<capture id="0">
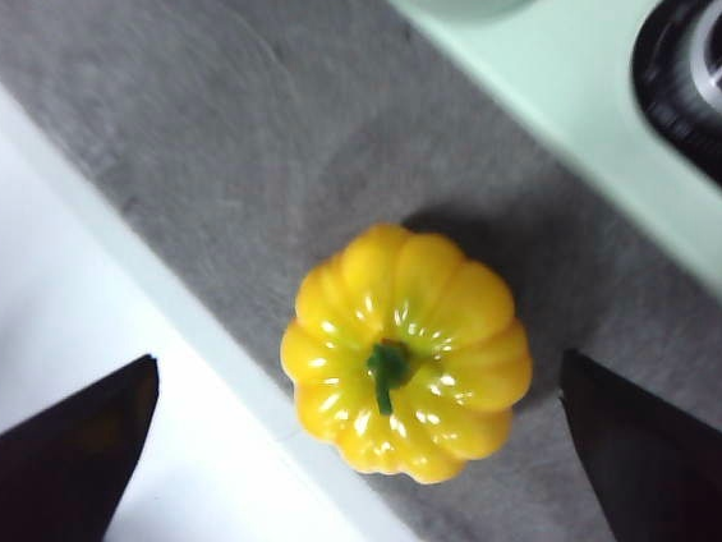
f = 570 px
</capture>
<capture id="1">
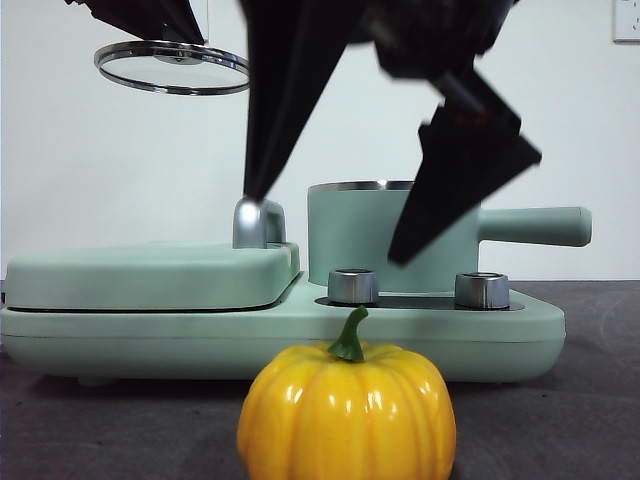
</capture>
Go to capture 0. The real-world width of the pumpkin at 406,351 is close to three inches.
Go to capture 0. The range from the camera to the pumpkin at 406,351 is seven inches.
